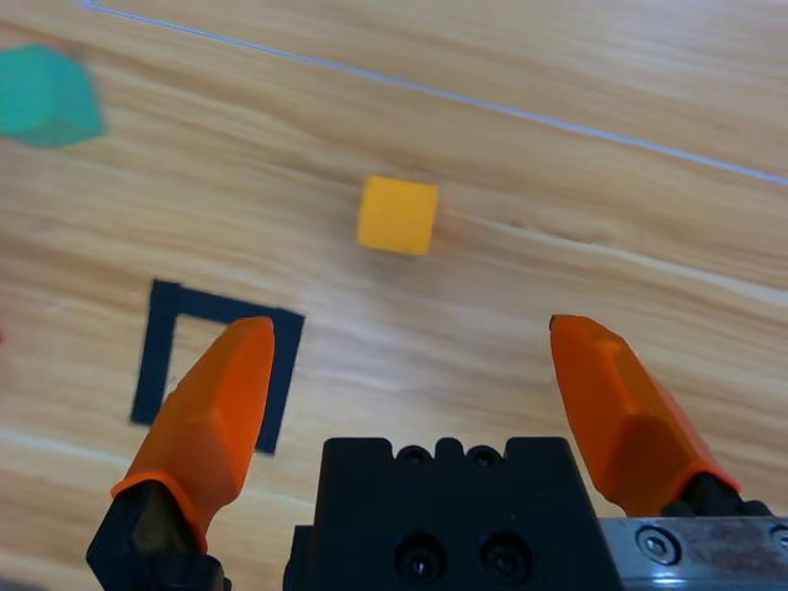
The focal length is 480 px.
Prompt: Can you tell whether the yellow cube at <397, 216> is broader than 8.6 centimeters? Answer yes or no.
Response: No.

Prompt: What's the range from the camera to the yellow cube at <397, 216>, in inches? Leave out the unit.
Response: 10.4

